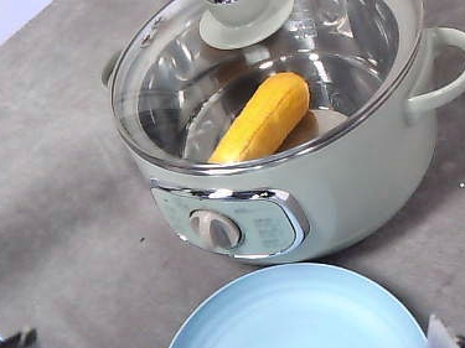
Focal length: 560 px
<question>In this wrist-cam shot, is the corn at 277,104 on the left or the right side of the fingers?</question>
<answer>right</answer>
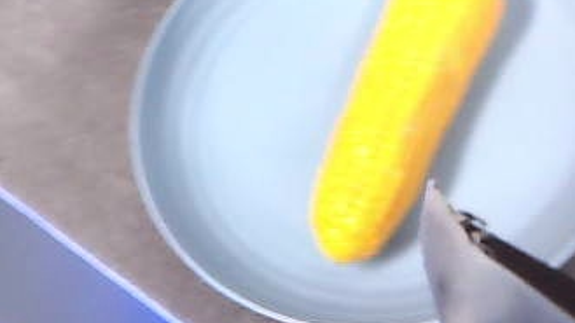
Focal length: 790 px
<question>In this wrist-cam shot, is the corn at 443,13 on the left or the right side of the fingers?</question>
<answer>right</answer>
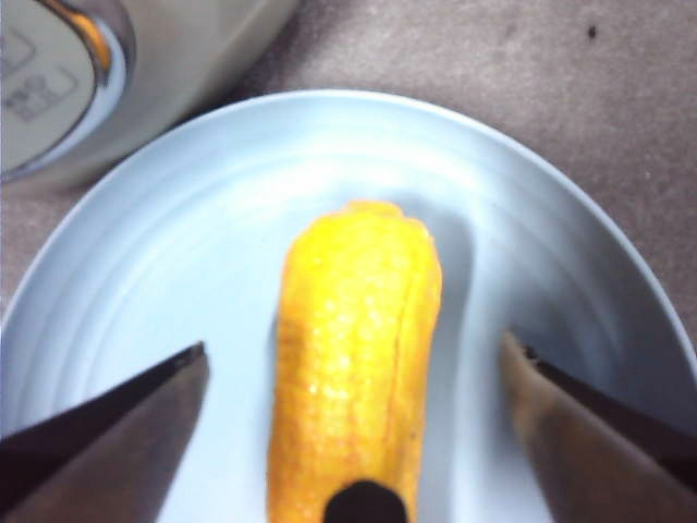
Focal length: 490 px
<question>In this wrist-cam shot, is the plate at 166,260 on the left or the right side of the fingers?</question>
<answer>left</answer>
